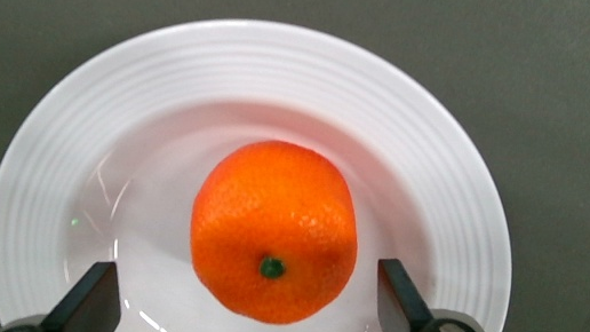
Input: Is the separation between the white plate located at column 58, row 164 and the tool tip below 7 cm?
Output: no
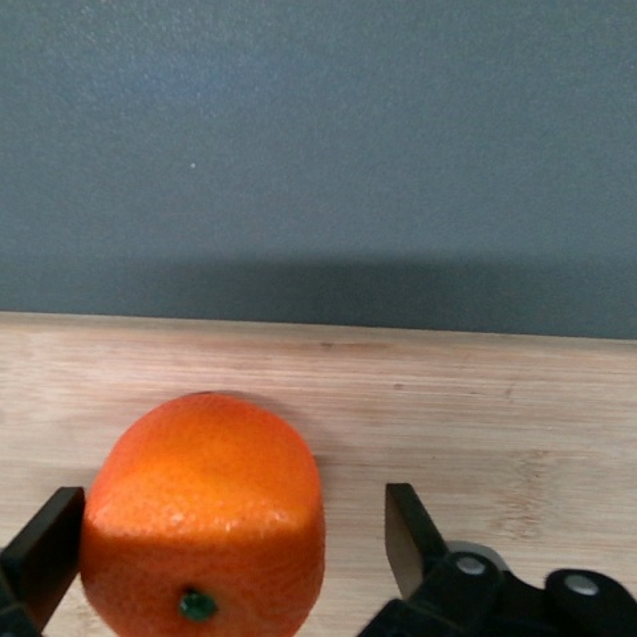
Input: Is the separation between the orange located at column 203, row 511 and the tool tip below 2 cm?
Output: no
